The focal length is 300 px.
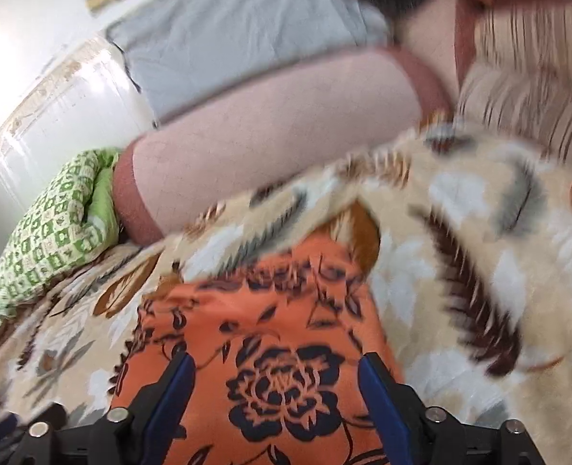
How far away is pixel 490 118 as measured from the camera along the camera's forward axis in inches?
18.00

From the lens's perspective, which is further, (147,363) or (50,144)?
(50,144)

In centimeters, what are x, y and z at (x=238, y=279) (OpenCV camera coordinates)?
(-4.6, 4.5, 27.9)

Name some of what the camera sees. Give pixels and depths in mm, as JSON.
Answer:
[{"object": "garment", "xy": [269, 322], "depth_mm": 221}]

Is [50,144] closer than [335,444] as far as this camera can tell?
No

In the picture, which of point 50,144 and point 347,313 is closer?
point 347,313

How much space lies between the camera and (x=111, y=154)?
75.7 cm

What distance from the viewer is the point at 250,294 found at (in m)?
0.26

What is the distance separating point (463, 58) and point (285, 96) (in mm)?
463

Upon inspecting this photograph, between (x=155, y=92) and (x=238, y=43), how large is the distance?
234 millimetres

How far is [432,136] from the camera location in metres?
0.52

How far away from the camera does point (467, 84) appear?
521 mm

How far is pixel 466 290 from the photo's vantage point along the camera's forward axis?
0.22 meters

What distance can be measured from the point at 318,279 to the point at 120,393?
0.19m

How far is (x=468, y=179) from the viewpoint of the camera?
0.35 m

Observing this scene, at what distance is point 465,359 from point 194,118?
0.65 m

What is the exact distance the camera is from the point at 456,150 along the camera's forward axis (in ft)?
1.41

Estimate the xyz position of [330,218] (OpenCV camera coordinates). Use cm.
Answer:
(6.0, -2.0, 39.3)
